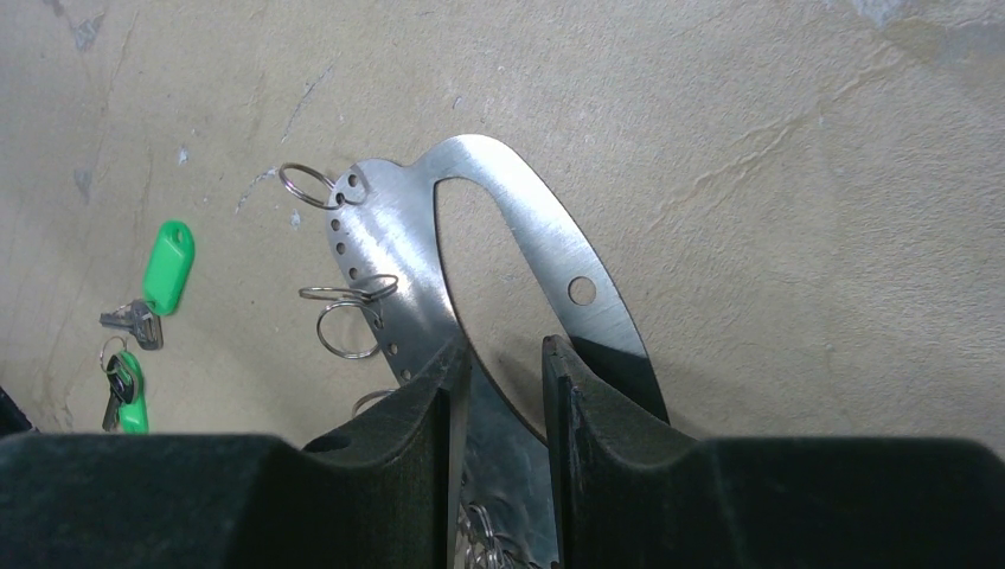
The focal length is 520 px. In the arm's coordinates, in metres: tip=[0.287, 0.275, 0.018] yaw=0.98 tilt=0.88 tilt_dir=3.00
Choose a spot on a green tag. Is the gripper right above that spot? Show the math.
Green tag: at (172, 254)
Where the gripper would land: (520, 339)
Offset right in the picture ≈ -0.168 m
Offset up in the picture ≈ 0.023 m
Picture right, in the arm's axes = (cos(yaw), sin(yaw)) = (cos(0.98), sin(0.98)) = (0.557, 0.830)
Picture up, in the arm's axes = (-sin(yaw), cos(yaw)) = (-0.830, 0.557)
Move = offset right · picture right + offset up · picture up = -0.168 · (0.557, 0.830) + 0.023 · (-0.830, 0.557) = (-0.113, -0.127) m
Goal = tip + move = (0.287, 0.275) + (-0.113, -0.127) = (0.174, 0.148) m
Length of the move = √((-0.113)² + (-0.127)²) = 0.170 m
Lined up (within 0.02 m)? 0.170 ≥ 0.02, so no
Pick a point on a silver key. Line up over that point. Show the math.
Silver key: at (130, 319)
Where the gripper would land: (520, 339)
Offset right in the picture ≈ -0.211 m
Offset up in the picture ≈ -0.010 m (as if seen from straight overhead; perspective puts the point's pixel above the landing spot)
Picture right, in the arm's axes = (cos(yaw), sin(yaw)) = (cos(0.98), sin(0.98)) = (0.557, 0.830)
Picture up, in the arm's axes = (-sin(yaw), cos(yaw)) = (-0.830, 0.557)
Move = offset right · picture right + offset up · picture up = -0.211 · (0.557, 0.830) + (-0.010) · (-0.830, 0.557) = (-0.109, -0.181) m
Goal = tip + move = (0.287, 0.275) + (-0.109, -0.181) = (0.178, 0.094) m
Length of the move = √((-0.109)² + (-0.181)²) = 0.211 m
Lined up to begin with (within 0.02 m)? 0.211 ≥ 0.02, so no
